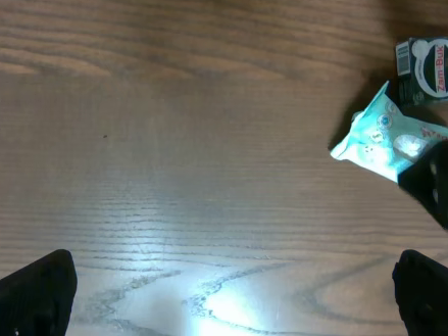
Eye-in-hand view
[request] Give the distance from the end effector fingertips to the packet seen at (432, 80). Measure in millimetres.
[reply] 312mm
